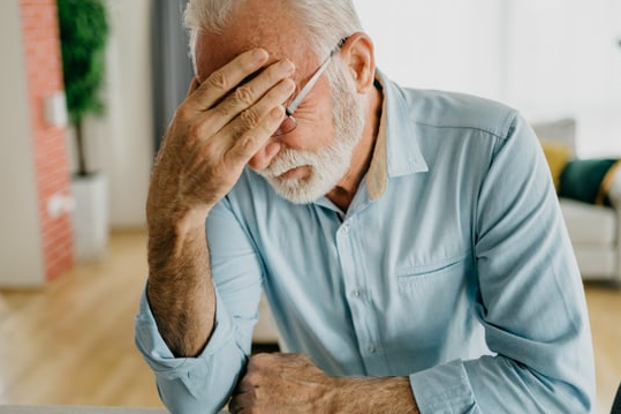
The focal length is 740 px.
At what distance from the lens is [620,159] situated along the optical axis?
440cm

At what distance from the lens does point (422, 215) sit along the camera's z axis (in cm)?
125

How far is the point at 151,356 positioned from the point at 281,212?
339 mm

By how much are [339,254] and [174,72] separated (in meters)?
4.86

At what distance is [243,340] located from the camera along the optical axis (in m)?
1.24

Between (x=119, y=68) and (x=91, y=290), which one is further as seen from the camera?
(x=119, y=68)

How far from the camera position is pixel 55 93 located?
15.1ft

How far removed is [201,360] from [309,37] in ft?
1.71

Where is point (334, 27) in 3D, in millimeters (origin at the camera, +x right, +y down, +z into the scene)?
(37, -277, 1127)

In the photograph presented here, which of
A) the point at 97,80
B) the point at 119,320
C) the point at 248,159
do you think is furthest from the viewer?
the point at 97,80

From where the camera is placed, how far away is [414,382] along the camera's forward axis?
3.54 ft

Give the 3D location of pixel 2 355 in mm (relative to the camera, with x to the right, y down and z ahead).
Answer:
(-1496, 722, 3572)

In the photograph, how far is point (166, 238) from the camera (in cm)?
109

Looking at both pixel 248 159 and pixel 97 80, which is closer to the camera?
pixel 248 159

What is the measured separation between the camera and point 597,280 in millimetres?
4534

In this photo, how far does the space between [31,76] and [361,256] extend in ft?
11.7

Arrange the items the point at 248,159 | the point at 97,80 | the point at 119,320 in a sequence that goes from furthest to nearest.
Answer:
1. the point at 97,80
2. the point at 119,320
3. the point at 248,159

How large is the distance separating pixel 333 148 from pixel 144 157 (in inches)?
200

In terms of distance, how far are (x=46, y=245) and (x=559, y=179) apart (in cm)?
317

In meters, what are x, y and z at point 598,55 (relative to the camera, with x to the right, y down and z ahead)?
(2.25, -1.18, 5.78)

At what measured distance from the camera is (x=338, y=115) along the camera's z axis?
118 cm

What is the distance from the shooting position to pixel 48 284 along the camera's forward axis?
456 centimetres

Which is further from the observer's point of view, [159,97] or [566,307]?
[159,97]
